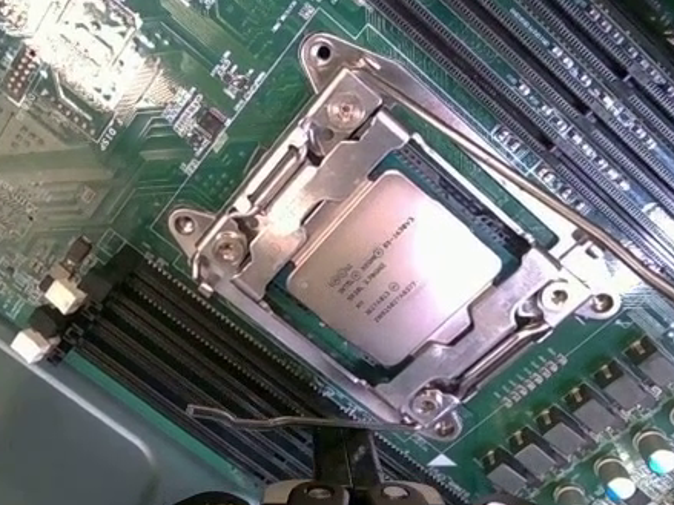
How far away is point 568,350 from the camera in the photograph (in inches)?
6.58

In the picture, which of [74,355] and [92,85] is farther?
[74,355]

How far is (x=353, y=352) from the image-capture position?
0.553ft

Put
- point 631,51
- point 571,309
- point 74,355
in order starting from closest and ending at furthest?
1. point 631,51
2. point 571,309
3. point 74,355

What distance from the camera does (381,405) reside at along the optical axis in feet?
0.576

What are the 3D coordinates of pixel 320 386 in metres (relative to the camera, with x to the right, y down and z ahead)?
(-0.005, 0.039, 0.177)

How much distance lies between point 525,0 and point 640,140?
42 millimetres

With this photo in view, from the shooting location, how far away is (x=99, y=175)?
15.7 cm

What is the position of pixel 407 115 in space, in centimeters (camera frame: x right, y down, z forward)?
(1.6, -3.2, 14.3)

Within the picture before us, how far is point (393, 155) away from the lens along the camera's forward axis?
0.476 feet

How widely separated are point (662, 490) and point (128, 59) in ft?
0.634

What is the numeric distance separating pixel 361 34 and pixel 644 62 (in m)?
0.062

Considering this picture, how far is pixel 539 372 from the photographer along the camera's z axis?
6.70 inches

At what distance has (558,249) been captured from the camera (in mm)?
154

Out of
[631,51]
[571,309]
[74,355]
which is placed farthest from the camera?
[74,355]

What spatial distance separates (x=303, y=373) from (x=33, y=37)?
0.374 feet

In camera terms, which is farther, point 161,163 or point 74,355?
point 74,355

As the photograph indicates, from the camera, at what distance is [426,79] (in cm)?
14.1

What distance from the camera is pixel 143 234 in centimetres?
16.3

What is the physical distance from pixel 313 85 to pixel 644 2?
0.226 ft

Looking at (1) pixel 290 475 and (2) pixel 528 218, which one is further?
(1) pixel 290 475

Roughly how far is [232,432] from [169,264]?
5.6 cm

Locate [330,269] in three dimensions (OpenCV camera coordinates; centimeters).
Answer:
(-0.2, 0.4, 15.4)
